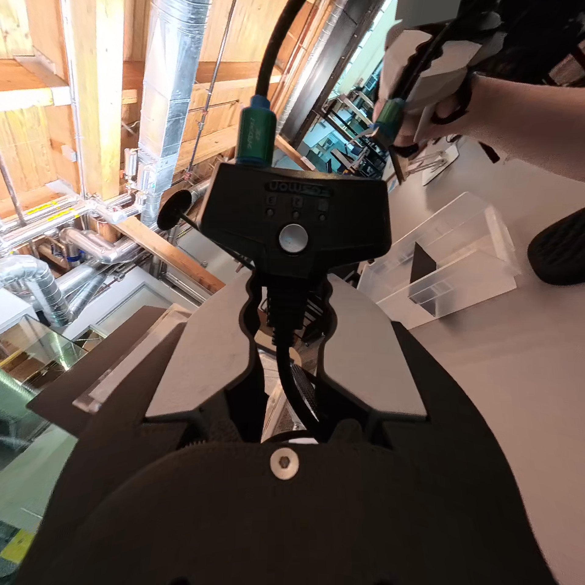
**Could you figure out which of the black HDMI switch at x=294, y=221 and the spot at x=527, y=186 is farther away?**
spot at x=527, y=186

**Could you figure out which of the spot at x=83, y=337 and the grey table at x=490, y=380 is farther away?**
spot at x=83, y=337

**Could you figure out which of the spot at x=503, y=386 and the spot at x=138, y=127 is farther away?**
spot at x=138, y=127

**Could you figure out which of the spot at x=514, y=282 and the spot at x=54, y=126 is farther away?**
spot at x=54, y=126

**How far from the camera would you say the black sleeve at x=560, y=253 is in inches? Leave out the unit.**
13.2

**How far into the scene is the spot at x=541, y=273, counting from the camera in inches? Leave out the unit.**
13.5

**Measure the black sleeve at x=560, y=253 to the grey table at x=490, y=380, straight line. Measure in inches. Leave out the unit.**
7.9

